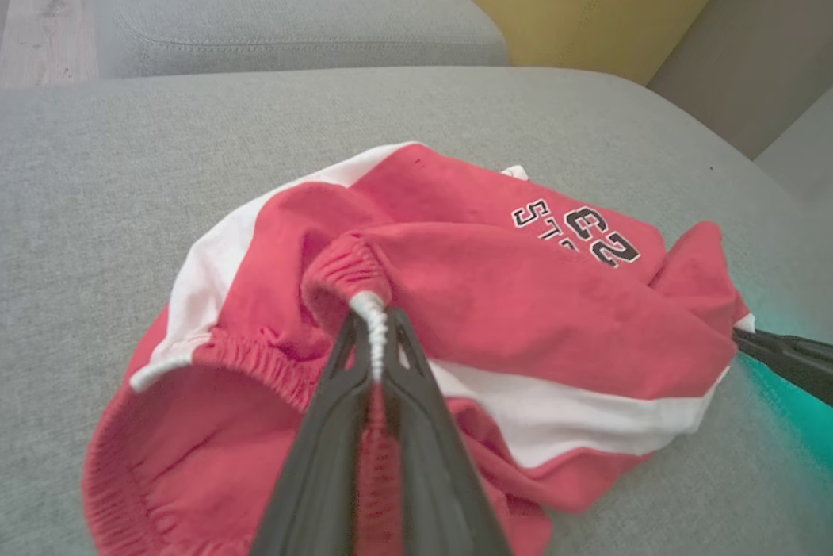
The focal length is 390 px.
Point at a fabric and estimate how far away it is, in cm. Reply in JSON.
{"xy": [176, 29], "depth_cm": 39.5}
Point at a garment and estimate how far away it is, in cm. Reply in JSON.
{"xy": [575, 323], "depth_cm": 13.6}
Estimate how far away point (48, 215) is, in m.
0.177
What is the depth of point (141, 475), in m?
0.121
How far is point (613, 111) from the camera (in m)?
0.390
